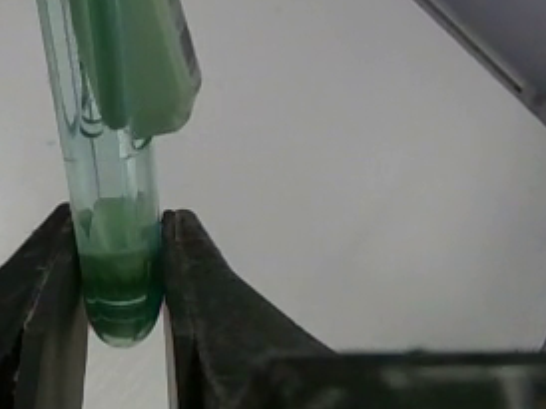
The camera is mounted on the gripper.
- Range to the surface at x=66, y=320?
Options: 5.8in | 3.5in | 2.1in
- 3.5in
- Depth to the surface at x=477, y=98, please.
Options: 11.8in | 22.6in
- 22.6in
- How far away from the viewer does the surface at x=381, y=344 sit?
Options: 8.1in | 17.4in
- 17.4in
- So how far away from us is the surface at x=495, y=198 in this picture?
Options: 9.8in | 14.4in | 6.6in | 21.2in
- 21.2in
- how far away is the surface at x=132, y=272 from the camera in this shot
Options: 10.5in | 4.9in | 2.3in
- 4.9in
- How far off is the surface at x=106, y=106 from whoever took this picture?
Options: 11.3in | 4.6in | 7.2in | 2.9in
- 4.6in
